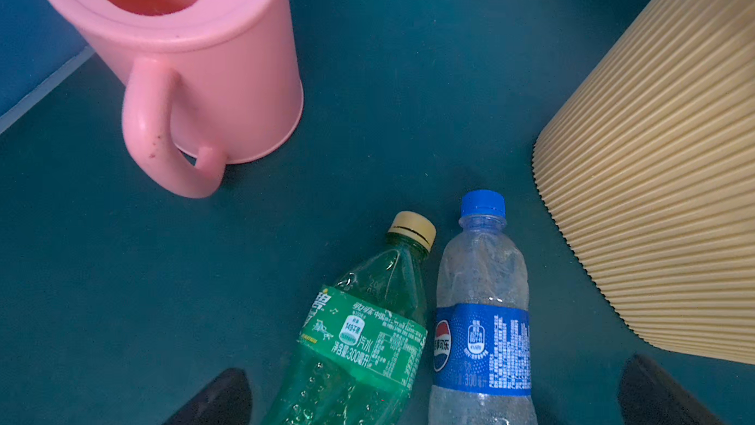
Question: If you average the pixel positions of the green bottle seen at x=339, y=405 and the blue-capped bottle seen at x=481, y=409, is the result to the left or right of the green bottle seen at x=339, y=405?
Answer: Right.

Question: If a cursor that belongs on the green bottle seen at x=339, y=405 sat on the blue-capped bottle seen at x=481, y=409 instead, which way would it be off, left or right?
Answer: Right.

